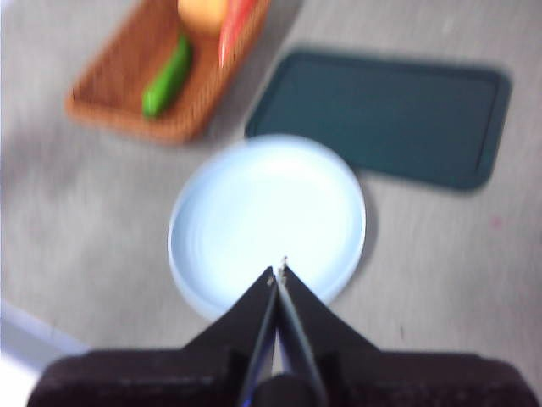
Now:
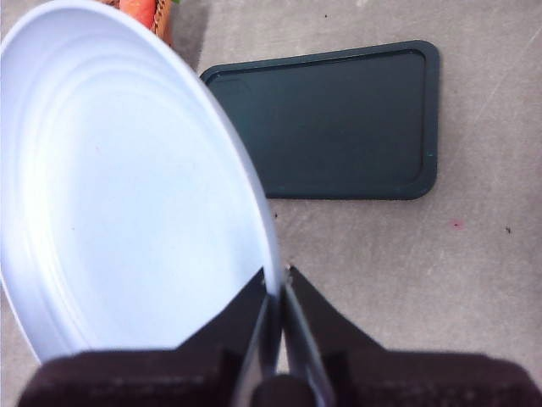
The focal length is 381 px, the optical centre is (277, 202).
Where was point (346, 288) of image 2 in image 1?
[386, 254]
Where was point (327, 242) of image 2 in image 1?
[376, 213]
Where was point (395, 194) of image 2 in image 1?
[447, 186]
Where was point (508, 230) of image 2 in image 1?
out of view
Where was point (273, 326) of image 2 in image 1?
on the gripper
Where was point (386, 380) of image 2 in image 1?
on the gripper
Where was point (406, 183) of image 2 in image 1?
[459, 180]
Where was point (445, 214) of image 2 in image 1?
[489, 213]
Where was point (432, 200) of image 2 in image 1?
[479, 199]
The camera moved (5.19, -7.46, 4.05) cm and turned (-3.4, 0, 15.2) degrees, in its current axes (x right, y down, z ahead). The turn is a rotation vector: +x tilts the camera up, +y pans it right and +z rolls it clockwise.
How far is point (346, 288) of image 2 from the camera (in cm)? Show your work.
Match in image 1: (386, 254)
Lens distortion: small
Without the rotation = (386, 254) rotated by (3.4, 0, -15.2) degrees = (392, 201)
Parallax in y = 201 - 288 = -87 px
Pixels from centre = 201 - 202 = -1 px
Depth = (focal length * move down - pixels from centre * move ahead) / parallax = (381 * (-7.46) - (-1) * 4.05) / (-87) = (-2842.26 - (-4.05)) / (-87) = -2838.21 / (-87) = 32.6 cm
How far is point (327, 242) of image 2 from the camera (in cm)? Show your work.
Match in image 1: (376, 213)
Lens distortion: small
Without the rotation = (376, 213) rotated by (3.4, 0, -15.2) degrees = (373, 164)
Parallax in y = 164 - 242 = -78 px
Pixels from centre = 164 - 202 = -38 px
Depth = (focal length * move down - pixels from centre * move ahead) / parallax = (381 * (-7.46) - (-38) * 4.05) / (-78) = (-2842.26 - (-153.9)) / (-78) = -2688.36 / (-78) = 34.5 cm
